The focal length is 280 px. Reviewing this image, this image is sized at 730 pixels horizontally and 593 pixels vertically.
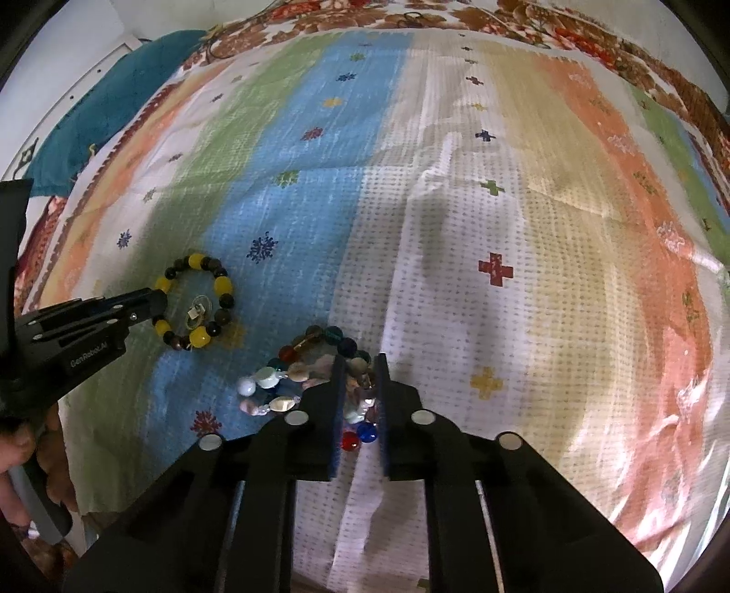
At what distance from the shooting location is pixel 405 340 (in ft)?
0.434

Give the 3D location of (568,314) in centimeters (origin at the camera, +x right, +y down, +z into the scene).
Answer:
(10.8, 0.9, 12.0)

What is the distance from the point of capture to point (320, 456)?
65 millimetres

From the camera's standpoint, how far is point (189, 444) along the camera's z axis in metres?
0.127

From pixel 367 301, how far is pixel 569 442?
0.130 m

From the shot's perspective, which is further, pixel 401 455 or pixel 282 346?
pixel 282 346

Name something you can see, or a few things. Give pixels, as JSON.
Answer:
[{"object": "multicoloured bead bracelet", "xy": [292, 372]}, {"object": "yellow bracelet", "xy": [221, 284]}]

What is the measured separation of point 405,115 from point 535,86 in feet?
0.614

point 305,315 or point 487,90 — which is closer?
point 305,315

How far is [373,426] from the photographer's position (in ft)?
0.382

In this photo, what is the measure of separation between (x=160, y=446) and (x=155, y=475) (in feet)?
0.079

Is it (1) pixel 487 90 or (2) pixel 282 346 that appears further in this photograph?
(1) pixel 487 90

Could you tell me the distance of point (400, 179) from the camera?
16.8cm

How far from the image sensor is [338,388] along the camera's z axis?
94mm

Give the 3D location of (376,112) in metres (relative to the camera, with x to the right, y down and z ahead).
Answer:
(0.011, -0.160, 0.204)

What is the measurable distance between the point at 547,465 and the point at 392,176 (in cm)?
17.3

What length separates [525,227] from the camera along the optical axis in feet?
0.463

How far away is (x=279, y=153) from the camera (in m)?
0.204
